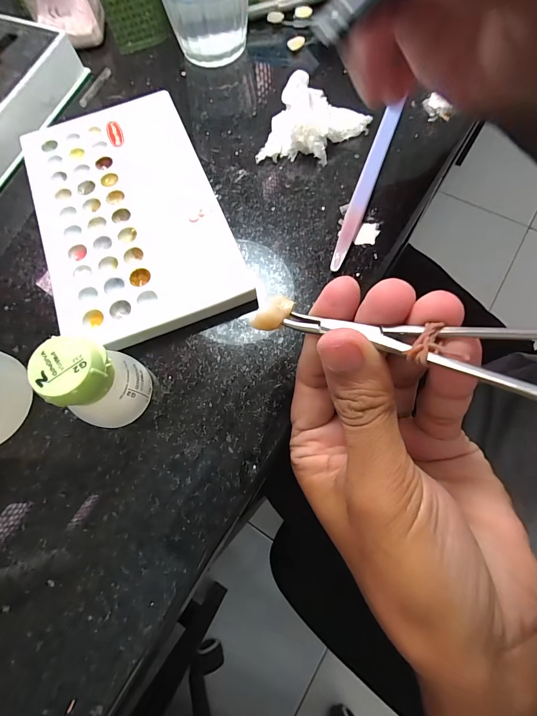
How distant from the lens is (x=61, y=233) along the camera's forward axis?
0.176m

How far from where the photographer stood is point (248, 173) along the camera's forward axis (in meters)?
0.194

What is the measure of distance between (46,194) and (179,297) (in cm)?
10.7

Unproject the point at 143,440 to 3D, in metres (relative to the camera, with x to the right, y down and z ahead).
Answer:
(-0.056, 0.037, 0.148)

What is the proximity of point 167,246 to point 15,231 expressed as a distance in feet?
0.321

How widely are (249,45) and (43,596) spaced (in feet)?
1.110

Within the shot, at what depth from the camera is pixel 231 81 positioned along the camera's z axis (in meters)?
0.223

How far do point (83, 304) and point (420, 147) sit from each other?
0.213 metres

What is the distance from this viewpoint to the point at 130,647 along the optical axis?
12.2 centimetres

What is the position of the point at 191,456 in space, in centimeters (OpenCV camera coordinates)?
(-3.4, 4.3, 14.4)

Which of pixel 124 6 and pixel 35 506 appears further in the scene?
pixel 124 6

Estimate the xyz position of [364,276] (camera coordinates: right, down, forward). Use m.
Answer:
(0.049, -0.042, 0.169)

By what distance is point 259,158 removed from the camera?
19.2 centimetres

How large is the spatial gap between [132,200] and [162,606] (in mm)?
193

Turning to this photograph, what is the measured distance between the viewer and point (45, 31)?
212mm

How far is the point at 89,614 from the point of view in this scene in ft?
0.414

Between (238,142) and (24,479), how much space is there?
21.5 centimetres

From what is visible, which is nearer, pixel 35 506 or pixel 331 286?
pixel 331 286

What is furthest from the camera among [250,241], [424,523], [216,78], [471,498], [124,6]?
[124,6]

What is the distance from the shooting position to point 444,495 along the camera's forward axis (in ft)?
0.350

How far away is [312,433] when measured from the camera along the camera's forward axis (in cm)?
14.0

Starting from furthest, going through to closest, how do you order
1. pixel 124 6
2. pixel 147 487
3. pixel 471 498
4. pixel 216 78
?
pixel 124 6 → pixel 216 78 → pixel 147 487 → pixel 471 498
